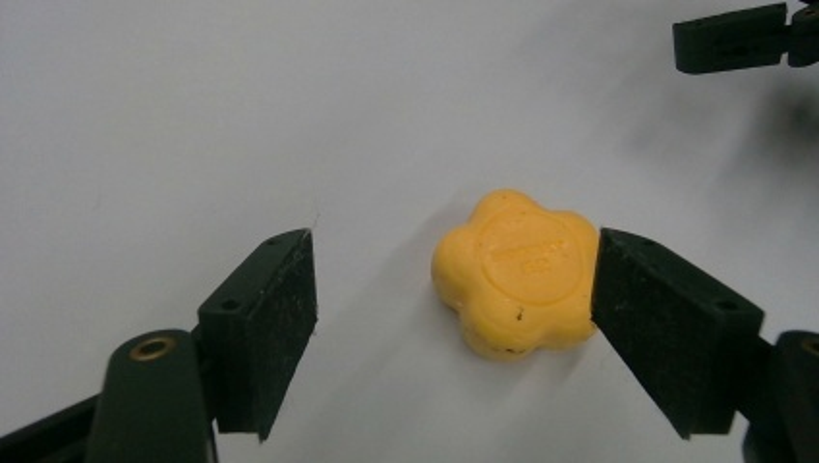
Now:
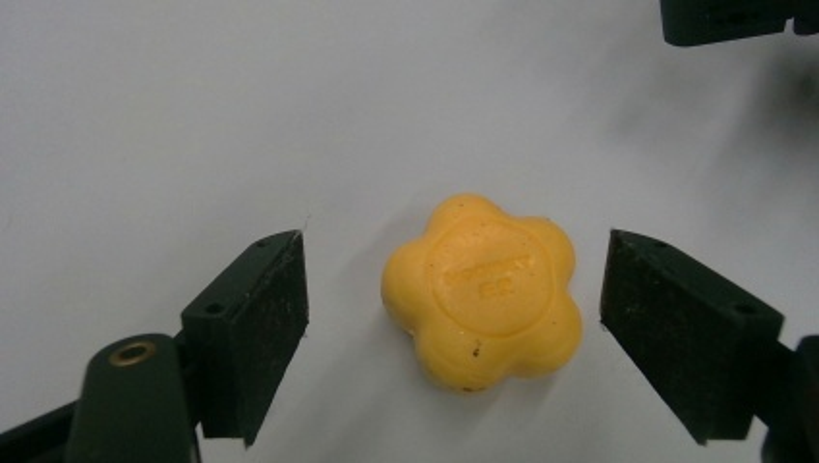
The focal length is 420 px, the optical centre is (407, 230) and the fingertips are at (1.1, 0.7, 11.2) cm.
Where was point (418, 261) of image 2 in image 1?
[468, 240]
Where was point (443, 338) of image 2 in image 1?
[490, 304]
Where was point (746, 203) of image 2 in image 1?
[748, 212]
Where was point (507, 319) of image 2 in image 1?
[545, 291]
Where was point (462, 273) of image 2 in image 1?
[506, 252]
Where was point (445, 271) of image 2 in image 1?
[492, 249]
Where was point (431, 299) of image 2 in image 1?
[480, 273]
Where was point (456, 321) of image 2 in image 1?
[502, 290]
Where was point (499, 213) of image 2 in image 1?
[536, 205]
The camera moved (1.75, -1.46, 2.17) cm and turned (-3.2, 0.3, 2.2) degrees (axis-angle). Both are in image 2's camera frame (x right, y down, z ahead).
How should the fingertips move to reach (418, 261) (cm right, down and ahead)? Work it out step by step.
In image 1: (468, 240)
Lens distortion: small
Without the rotation = (468, 240) rotated by (3.2, -0.3, -2.2) degrees = (466, 214)
Disparity in x = 466 - 418 = 48 px
Pixels from centre = 466 - 407 = 59 px
Depth = (focal length * move right - pixels from centre * move ahead) / disparity = (420 * 1.75 - 59 * 2.17) / 48 = (735 - 128.03) / 48 = 606.97 / 48 = 12.6 cm
Right of the camera = (x - centre x) * depth / focal length = (418 - 407) * 12.6 / 420 = 0.3 cm
Down from the camera = (y - centre y) * depth / focal length = (261 - 230) * 12.6 / 420 = 0.9 cm
Offset = (right, down, depth) - fingertips = (0.3, 0.9, 12.6) - (1.1, 0.7, 11.2) = (-0.8, 0.2, 1.4) cm
Between the fingers? maybe
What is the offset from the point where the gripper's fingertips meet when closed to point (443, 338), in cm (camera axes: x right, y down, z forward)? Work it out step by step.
In image 1: (490, 304)
Lens distortion: small
Without the rotation = (490, 304) rotated by (3.2, -0.3, -2.2) degrees = (489, 277)
Disparity in y = 277 - 338 = -61 px
Pixels from centre = 277 - 230 = 47 px
Depth = (focal length * move down - pixels from centre * move ahead) / disparity = (420 * (-1.46) - 47 * 2.17) / (-61) = (-613.2 - 101.99) / (-61) = -715.19 / (-61) = 11.7 cm
Right of the camera = (x - centre x) * depth / focal length = (443 - 407) * 11.7 / 420 = 1.0 cm
Down from the camera = (y - centre y) * depth / focal length = (338 - 230) * 11.7 / 420 = 3.0 cm
Offset = (right, down, depth) - fingertips = (1.0, 3.0, 11.7) - (1.1, 0.7, 11.2) = (-0.1, 2.3, 0.5) cm
Between the fingers? no
